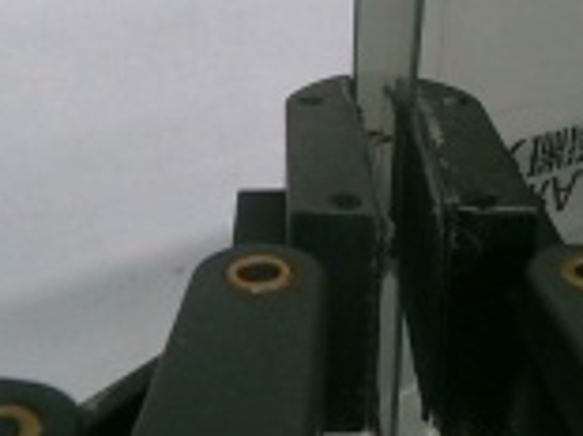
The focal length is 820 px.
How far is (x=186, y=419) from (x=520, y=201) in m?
0.042

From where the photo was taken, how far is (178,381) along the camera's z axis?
0.209 feet

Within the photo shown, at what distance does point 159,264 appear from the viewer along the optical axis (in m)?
0.165

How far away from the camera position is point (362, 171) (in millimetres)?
92

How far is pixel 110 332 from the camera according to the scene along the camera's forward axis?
155 mm

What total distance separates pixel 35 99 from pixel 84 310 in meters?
0.051

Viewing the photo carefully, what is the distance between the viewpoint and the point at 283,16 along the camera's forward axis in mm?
215

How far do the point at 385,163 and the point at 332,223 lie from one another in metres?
0.024

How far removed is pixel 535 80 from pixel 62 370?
0.102 meters

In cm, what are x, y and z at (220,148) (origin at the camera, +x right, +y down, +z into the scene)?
(-1.6, -1.6, 18.5)

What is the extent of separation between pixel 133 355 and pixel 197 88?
0.069 m

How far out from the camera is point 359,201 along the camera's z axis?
0.285 ft

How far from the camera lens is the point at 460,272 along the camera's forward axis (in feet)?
0.271

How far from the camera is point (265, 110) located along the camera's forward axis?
19.5cm

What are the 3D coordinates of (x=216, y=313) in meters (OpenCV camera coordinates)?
(-0.007, 0.008, 0.072)

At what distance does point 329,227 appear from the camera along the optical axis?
0.276 ft

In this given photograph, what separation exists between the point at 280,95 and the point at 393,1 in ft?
0.283

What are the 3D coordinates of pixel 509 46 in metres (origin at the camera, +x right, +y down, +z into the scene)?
(0.040, -0.031, 0.146)
